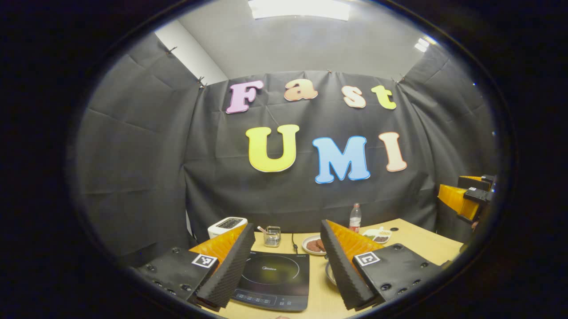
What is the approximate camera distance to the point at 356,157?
0.849m

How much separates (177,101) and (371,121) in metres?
1.544

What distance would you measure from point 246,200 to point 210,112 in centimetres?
82.1

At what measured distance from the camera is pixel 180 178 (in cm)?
81.0

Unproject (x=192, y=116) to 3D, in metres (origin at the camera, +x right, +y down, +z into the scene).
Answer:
(-0.782, -0.443, 0.968)

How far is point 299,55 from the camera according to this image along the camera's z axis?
71.40 inches

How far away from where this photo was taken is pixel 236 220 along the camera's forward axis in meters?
0.647

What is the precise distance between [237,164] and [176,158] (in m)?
0.479

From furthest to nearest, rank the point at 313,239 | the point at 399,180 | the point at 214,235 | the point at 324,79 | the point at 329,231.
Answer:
1. the point at 324,79
2. the point at 399,180
3. the point at 313,239
4. the point at 214,235
5. the point at 329,231

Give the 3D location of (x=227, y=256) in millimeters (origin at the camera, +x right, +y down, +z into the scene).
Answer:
(-40, 77, 74)

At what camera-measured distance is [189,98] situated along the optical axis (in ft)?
3.071

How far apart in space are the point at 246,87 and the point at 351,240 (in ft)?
4.079

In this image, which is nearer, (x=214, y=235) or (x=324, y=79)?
(x=214, y=235)

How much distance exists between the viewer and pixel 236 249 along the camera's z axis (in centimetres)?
8.8

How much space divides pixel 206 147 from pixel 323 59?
8.306 feet

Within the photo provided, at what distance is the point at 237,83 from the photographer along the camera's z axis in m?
1.014

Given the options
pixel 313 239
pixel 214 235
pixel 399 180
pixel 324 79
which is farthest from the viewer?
pixel 324 79

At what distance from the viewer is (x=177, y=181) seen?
776 mm

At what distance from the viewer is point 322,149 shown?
2.852 feet

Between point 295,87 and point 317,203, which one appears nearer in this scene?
point 317,203

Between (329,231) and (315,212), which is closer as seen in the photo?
(329,231)

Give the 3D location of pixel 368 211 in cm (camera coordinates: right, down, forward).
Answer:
(55.5, 37.4, 76.7)

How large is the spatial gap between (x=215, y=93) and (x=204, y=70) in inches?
51.27
